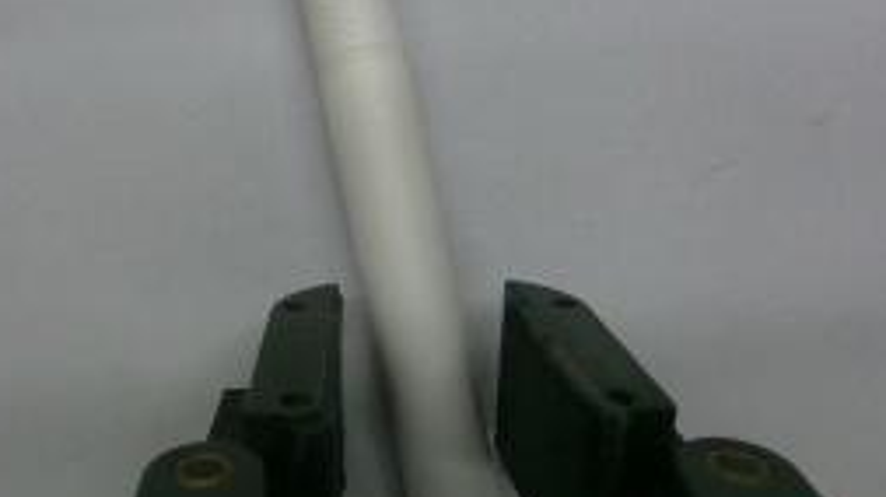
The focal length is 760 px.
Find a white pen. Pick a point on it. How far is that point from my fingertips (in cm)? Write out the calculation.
Where the fingertips would meet: pixel (424, 345), depth ≈ 11.4 cm
White pen: pixel (400, 278), depth ≈ 10.7 cm
Forward = object depth − fingertip depth = 10.7 − 11.4 = -0.7 cm
Right of the fingertips ≈ -0.4 cm
Down from the fingertips ≈ -1.0 cm
Distance = √(forward² + right² + down²) = √((-0.7)² + (-0.4)² + (-1.0)²) = 1.3 cm
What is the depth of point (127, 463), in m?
0.111
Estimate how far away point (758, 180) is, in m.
0.117
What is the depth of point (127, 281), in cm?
11.2
